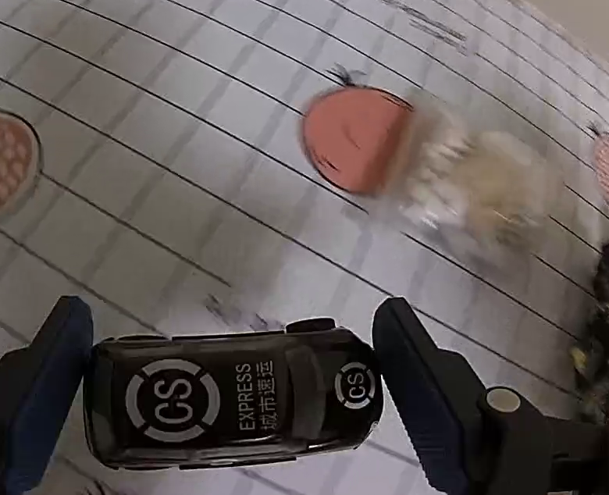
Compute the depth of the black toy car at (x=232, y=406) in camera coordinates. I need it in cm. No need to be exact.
9 centimetres
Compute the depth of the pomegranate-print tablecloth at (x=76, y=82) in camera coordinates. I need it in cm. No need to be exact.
19 centimetres
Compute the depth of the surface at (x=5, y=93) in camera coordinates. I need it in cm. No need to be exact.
17 centimetres
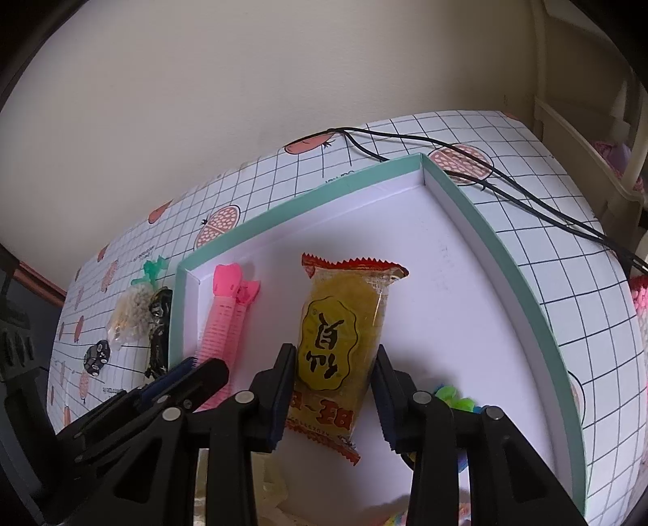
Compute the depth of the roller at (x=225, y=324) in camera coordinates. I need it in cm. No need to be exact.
15 centimetres
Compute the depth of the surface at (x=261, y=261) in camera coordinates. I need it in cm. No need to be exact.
20 centimetres
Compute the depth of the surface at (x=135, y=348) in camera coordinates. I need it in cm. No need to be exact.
22 centimetres
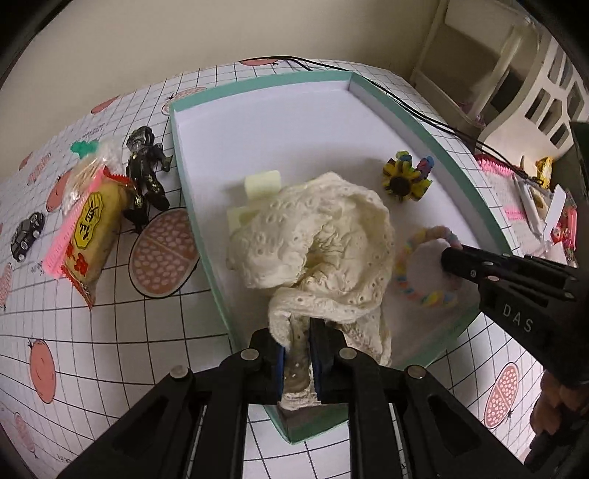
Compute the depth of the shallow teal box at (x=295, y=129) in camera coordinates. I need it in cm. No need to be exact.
19 centimetres
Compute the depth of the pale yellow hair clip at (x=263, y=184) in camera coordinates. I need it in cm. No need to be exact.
13 centimetres
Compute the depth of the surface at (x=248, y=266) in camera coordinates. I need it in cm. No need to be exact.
10 centimetres
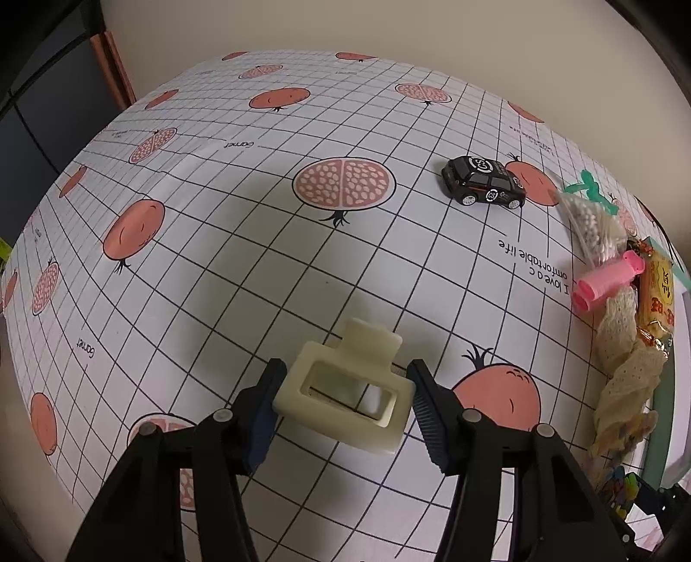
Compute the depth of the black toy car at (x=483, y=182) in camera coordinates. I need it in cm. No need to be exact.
15 centimetres
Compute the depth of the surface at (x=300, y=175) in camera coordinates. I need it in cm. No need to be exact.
18 centimetres
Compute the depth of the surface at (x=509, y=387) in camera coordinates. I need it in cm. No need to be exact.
12 centimetres
